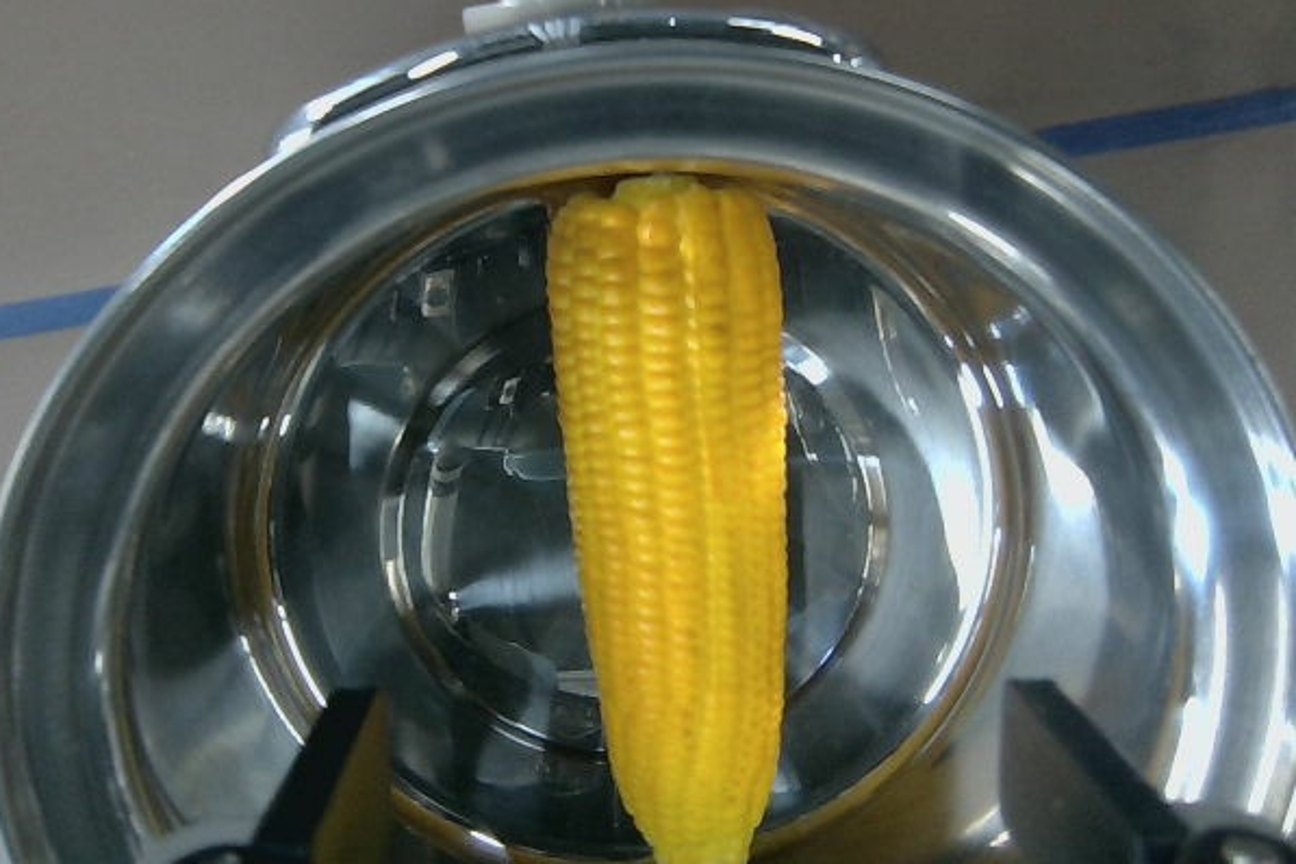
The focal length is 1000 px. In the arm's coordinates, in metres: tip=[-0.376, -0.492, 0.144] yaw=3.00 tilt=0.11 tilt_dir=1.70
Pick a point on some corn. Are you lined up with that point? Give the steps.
Corn: at (661, 268)
Going straight down, the gripper lands at: (658, 567)
Error right in the picture ≈ 0.000 m
Error up in the picture ≈ 0.064 m
Picture right, in the arm's axes = (cos(yaw), sin(yaw)) = (cos(3.00), sin(3.00)) = (-0.990, 0.141)
Picture up, in the arm's axes = (-sin(yaw), cos(yaw)) = (-0.141, -0.990)
Move = error right × picture right + error up × picture up = 0.000 × (-0.990, 0.141) + 0.064 × (-0.141, -0.990) = (-0.009, -0.063) m
Goal = tip + move = (-0.376, -0.492) + (-0.009, -0.063) = (-0.385, -0.555) m
Distance to move = √((-0.009)² + (-0.063)²) = 0.064 m
Lined up (within 0.02 m)? 0.064 ≥ 0.02, so no
